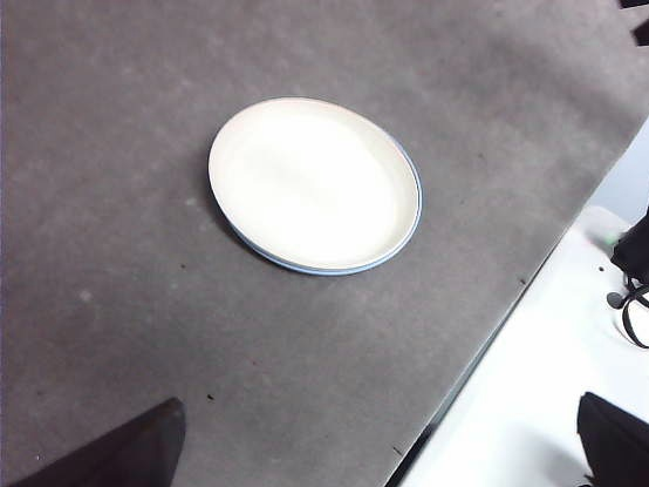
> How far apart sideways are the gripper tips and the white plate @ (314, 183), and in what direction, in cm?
Left by 7.1 cm.
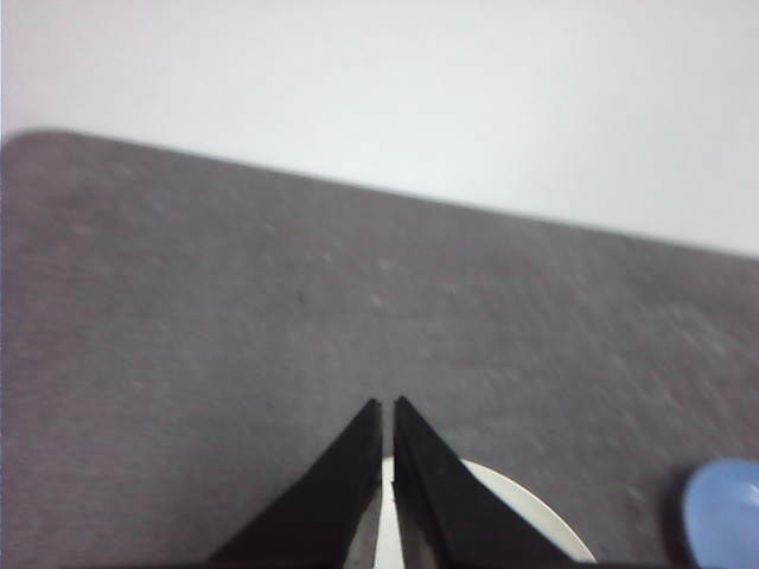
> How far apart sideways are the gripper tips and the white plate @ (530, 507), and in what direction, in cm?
Right by 9.8 cm.
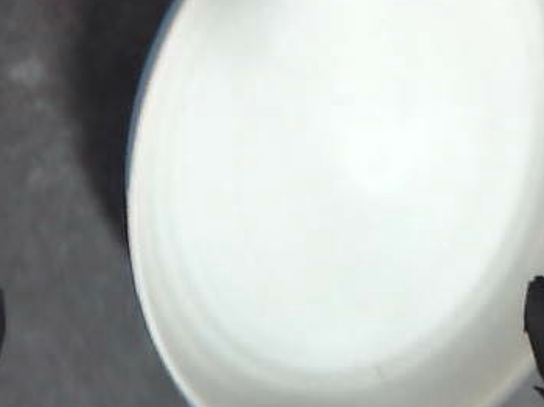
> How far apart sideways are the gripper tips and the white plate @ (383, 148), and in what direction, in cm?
Right by 3.9 cm.
